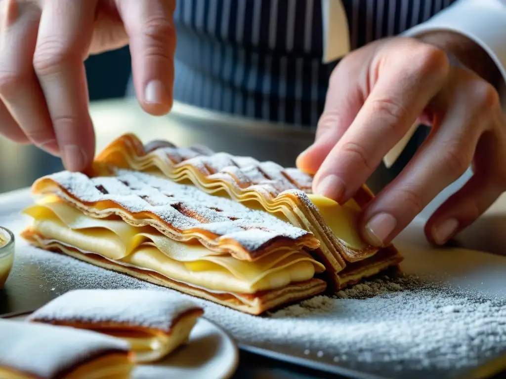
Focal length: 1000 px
How much distance separates the camera from the small pastry square seen at (126,317)?
Options: 67.9 centimetres | 38.8 centimetres
=> 38.8 centimetres
